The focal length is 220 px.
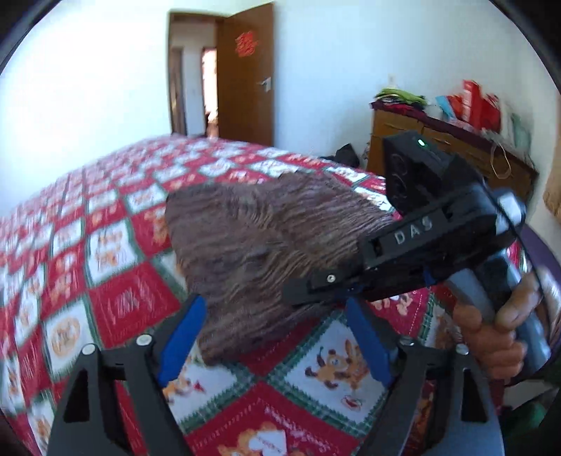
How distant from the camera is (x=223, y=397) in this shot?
12.2 centimetres

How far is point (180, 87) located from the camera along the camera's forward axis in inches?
116.96

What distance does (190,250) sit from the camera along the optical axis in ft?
0.686

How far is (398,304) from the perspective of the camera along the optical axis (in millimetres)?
191

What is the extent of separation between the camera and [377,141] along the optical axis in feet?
3.655

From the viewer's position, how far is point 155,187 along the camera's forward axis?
0.414 meters

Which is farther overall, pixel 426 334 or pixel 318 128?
pixel 318 128

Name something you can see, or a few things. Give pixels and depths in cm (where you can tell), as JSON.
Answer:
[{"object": "wood dresser", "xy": [449, 147]}, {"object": "brown door", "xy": [245, 77], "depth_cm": 192.9}, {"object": "bedspread", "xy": [116, 305], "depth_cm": 17.5}]

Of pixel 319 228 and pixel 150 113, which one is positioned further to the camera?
pixel 150 113

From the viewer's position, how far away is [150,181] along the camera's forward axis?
0.445m

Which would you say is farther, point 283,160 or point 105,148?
point 105,148

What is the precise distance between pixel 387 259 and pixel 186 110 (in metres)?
4.399

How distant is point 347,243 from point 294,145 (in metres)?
2.170

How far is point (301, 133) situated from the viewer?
203.2 centimetres

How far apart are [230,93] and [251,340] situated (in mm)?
2820

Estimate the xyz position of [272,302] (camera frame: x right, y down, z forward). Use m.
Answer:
(-0.001, 0.049, 0.161)

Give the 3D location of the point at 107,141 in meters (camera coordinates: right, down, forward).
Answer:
(-1.602, -0.943, 1.430)

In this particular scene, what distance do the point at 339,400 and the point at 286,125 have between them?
2.386m
